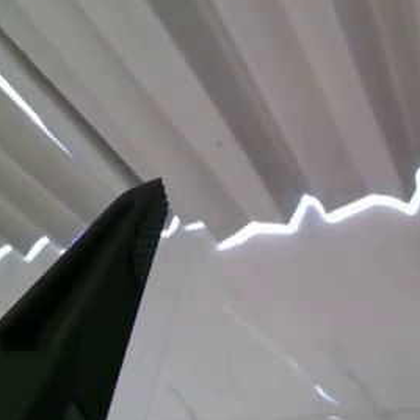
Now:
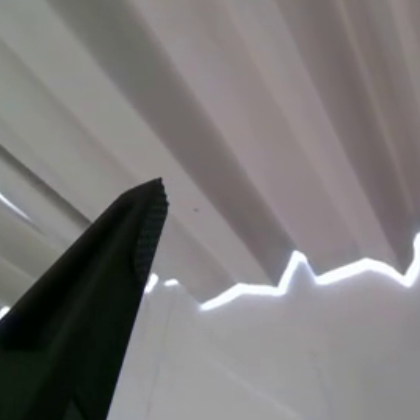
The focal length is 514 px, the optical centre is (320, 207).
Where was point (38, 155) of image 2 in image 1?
[82, 85]
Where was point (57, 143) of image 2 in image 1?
[100, 73]
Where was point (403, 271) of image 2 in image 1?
[407, 201]
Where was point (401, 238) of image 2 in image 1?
[405, 170]
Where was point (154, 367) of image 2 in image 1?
[176, 290]
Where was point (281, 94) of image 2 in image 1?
[297, 30]
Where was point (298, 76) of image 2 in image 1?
[313, 11]
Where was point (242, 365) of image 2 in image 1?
[256, 287]
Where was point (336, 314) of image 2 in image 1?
[342, 242]
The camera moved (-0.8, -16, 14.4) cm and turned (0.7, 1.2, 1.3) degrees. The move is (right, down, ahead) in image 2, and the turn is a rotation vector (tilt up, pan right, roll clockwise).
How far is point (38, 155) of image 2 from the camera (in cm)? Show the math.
Match in image 1: (82, 85)
Lens distortion: small
Without the rotation = (82, 85) rotated by (-0.7, -1.2, -1.3) degrees = (67, 96)
Shift in y = 96 - 155 = -59 px
Pixels from centre = 96 - 207 = -111 px
Depth = (focal length × move down - pixels from centre × move ahead) / shift = (514 × (-16) - (-111) × 14.4) / (-59) = (-8224 - (-1598.4)) / (-59) = -6625.6 / (-59) = 112.3 cm
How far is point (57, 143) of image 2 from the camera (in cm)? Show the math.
Match in image 1: (100, 73)
Lens distortion: small
Without the rotation = (100, 73) rotated by (-0.7, -1.2, -1.3) degrees = (85, 84)
Shift in y = 84 - 143 = -59 px
Pixels from centre = 84 - 207 = -123 px
Depth = (focal length × move down - pixels from centre × move ahead) / shift = (514 × (-16) - (-123) × 14.4) / (-59) = (-8224 - (-1771.2)) / (-59) = -6452.8 / (-59) = 109.4 cm
